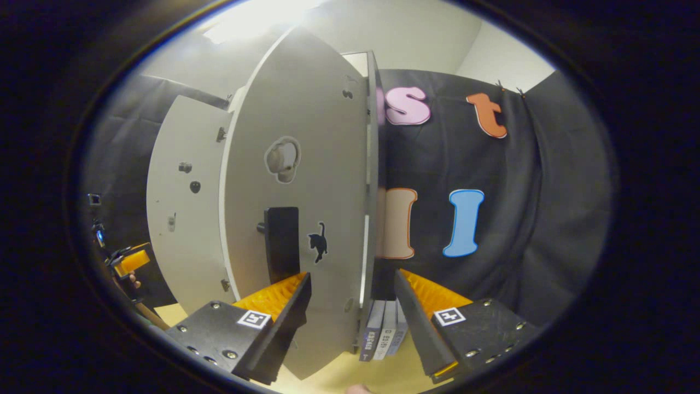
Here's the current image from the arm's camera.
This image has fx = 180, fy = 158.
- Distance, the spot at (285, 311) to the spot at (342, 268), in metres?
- distance from the spot at (285, 311) to the spot at (342, 268) is roughly 0.224 metres
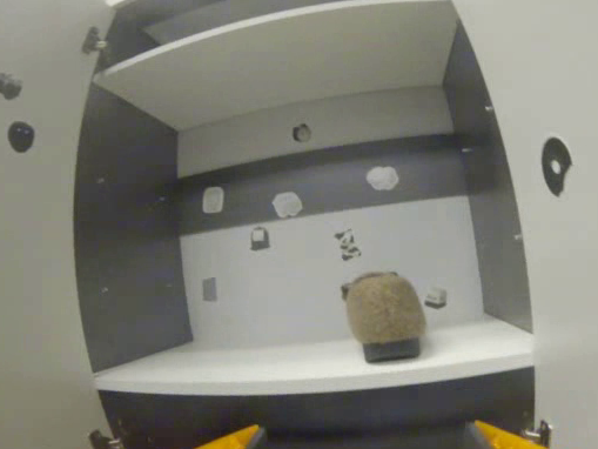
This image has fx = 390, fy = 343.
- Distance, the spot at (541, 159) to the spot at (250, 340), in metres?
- distance from the spot at (541, 159) to the spot at (250, 340) is roughly 0.537 metres
